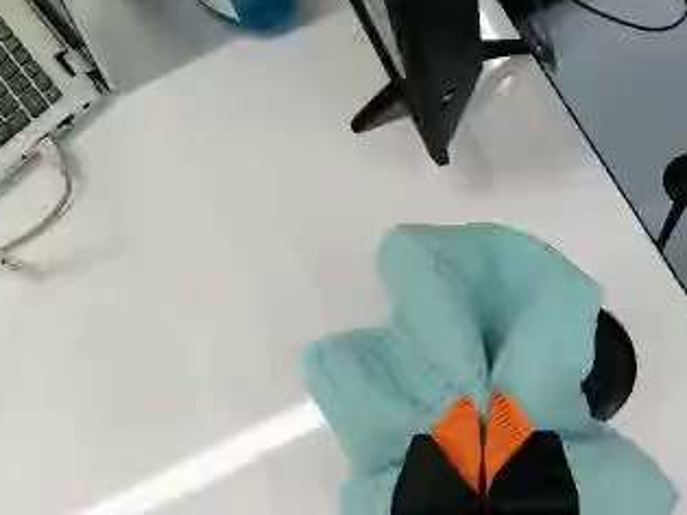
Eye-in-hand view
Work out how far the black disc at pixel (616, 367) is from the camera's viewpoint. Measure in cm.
Approximately 31.9 cm.
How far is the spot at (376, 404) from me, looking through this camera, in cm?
I'd estimate 20.9 cm.
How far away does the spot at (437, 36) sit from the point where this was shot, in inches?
Somewhere near 10.9 in.
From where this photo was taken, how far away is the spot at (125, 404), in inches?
Its depth is about 16.5 in.
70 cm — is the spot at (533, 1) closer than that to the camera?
no
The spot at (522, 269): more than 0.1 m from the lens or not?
yes
